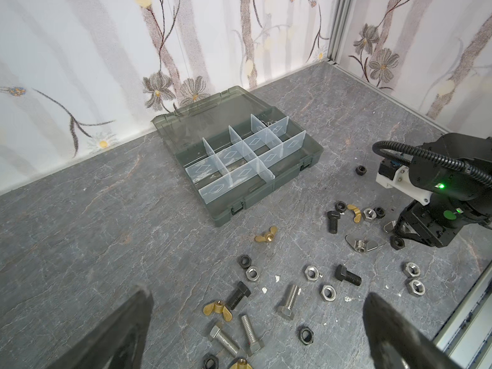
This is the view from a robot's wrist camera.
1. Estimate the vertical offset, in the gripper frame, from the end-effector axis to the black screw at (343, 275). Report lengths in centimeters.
21.5 centimeters down
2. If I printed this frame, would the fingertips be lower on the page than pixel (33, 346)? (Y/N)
N
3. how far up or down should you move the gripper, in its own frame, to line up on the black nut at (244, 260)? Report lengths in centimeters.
22.1 centimeters down
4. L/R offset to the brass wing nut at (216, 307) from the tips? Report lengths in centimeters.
6.3 centimeters left
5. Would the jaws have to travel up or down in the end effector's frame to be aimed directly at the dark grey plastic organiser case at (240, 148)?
down
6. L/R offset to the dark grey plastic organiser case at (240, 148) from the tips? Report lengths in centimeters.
3.3 centimeters left
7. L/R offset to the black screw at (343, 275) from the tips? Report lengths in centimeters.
15.3 centimeters right
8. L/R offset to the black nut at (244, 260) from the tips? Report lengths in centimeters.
2.0 centimeters left
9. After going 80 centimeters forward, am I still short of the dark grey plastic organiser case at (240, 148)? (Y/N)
N
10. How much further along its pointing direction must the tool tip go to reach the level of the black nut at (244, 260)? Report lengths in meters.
0.234 meters
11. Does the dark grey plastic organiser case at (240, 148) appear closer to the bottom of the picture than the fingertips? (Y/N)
N
